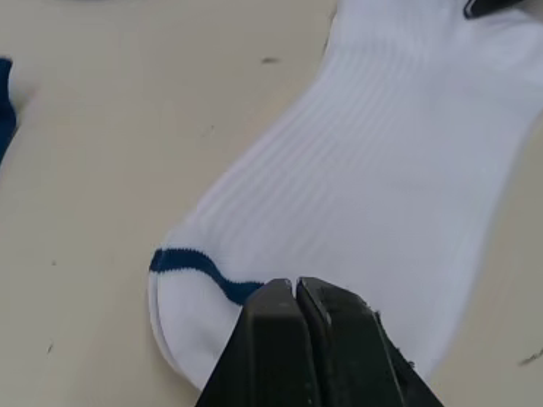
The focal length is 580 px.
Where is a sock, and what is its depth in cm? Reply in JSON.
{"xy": [368, 191], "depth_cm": 18.6}
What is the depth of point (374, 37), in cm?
23.6
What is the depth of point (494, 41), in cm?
23.9
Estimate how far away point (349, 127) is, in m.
0.205
